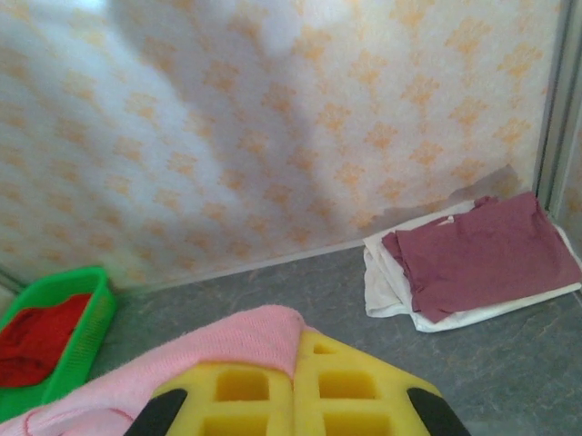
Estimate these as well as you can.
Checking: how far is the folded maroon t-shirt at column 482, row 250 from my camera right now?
Roughly 590 millimeters
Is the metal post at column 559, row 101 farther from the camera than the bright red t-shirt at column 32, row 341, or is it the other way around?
The bright red t-shirt
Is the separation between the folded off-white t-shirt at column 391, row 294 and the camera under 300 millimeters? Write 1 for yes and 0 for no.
0
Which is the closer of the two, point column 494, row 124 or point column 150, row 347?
Point column 494, row 124
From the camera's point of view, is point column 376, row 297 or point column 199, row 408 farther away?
Point column 376, row 297
